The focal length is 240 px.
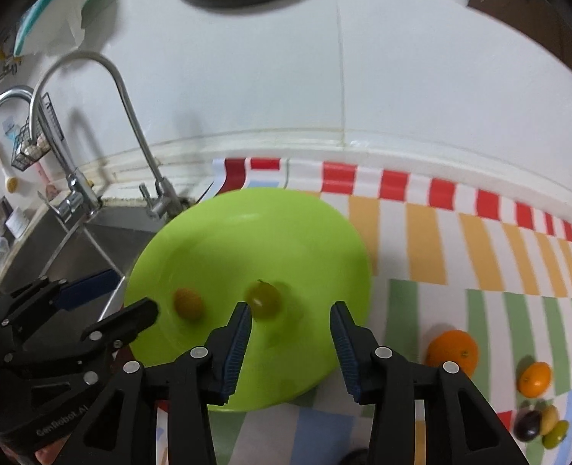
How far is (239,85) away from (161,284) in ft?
0.799

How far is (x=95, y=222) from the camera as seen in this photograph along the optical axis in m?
0.355

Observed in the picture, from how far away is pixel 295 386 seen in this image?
12.0 cm

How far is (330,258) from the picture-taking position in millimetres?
193

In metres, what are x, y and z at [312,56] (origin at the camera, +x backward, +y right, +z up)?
(-0.203, 0.027, 0.193)

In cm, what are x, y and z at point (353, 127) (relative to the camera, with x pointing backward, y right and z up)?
(-25.4, 7.9, 12.7)

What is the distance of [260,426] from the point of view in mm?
115

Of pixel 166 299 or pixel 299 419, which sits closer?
pixel 299 419

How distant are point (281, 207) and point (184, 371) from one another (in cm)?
19.5

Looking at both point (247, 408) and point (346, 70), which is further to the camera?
point (346, 70)

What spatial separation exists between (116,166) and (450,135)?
0.581 m

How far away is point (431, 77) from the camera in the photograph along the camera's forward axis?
0.579 feet

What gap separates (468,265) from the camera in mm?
178

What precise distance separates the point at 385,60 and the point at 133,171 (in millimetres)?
452

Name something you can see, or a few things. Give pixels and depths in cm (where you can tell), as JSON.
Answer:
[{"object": "small round yellow-green tomato-like fruit", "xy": [263, 299], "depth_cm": 16.0}, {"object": "green fruit", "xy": [555, 434]}, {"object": "round lime-green plastic plate", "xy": [306, 226], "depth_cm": 22.2}, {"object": "large orange", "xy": [452, 350], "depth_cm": 10.5}, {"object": "dark purple fruit", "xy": [528, 425]}, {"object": "pale yellow fruit", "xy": [548, 416]}]

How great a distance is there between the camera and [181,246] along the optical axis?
22.6cm

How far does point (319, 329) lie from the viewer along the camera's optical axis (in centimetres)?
15.1

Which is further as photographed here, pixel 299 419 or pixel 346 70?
pixel 346 70
